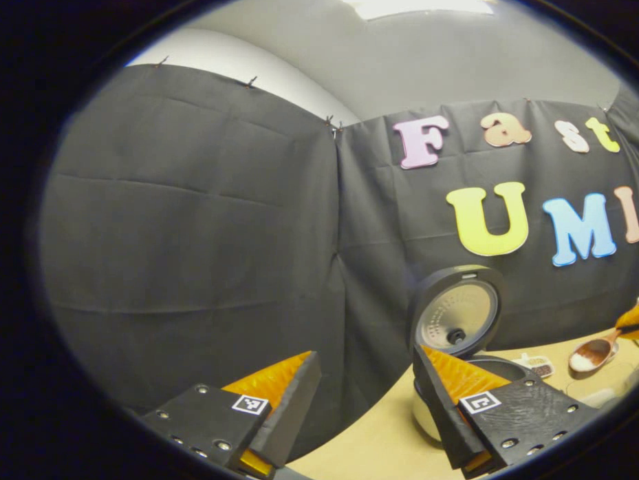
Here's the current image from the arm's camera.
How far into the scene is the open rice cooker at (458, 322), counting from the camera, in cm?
Its depth is about 35.8 centimeters.
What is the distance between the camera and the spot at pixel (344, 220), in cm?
105.3 centimeters, roughly.
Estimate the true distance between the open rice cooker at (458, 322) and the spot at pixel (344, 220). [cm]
About 77.5 centimeters, straight-line.
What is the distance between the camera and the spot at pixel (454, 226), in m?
0.754 meters, roughly.
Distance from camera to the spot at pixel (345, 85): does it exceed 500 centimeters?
No.
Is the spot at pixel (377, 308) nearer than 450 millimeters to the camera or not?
No.
